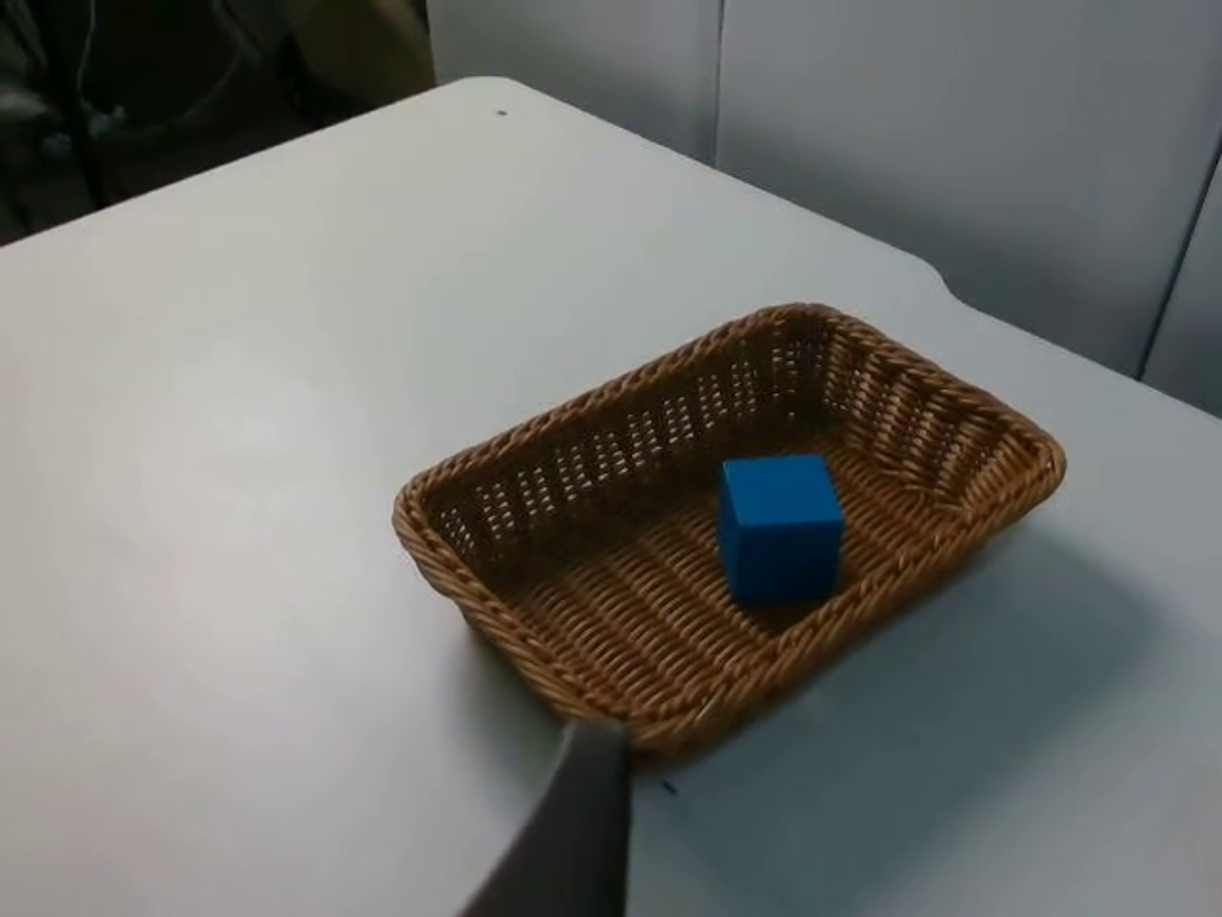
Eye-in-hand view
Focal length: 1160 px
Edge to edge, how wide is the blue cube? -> 6.2 centimeters
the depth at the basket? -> 59.9 centimeters
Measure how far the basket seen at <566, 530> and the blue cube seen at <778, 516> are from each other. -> 11.9 centimeters
